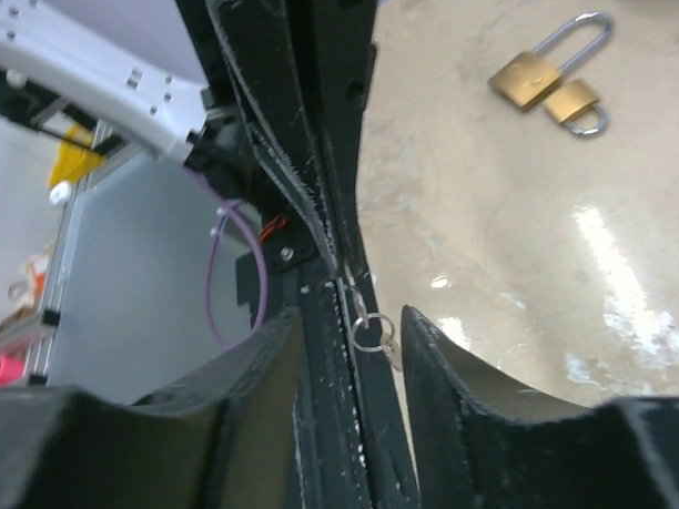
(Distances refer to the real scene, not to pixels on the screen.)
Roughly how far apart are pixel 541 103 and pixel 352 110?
1.064 feet

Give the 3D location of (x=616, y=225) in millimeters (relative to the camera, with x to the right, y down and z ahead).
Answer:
(215, -22, 330)

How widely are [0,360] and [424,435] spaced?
0.89 meters

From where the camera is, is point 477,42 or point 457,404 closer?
point 457,404

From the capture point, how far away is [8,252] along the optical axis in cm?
231.9

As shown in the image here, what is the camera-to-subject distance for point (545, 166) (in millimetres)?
382

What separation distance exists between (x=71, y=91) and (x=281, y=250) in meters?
0.24

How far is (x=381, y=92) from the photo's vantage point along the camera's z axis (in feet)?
1.77

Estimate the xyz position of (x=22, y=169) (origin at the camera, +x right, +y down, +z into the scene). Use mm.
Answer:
(-1865, -502, 2612)

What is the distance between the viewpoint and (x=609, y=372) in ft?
0.96

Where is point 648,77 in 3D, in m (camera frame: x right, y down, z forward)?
(0.266, -0.153, 0.365)

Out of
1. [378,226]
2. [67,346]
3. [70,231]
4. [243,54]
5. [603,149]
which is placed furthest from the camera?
[70,231]

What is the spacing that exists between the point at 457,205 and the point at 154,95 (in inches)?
11.62

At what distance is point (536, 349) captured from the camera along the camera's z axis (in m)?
0.33

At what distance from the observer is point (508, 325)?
344 millimetres

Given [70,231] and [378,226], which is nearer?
[378,226]

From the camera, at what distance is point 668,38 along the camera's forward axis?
0.37 m

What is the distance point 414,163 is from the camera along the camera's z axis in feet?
1.53

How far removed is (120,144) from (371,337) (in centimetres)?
85.2

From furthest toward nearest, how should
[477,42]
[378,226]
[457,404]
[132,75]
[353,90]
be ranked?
[477,42]
[378,226]
[132,75]
[353,90]
[457,404]

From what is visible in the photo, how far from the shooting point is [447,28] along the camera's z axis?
524 mm

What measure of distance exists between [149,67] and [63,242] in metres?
0.57

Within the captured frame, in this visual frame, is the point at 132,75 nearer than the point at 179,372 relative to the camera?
Yes
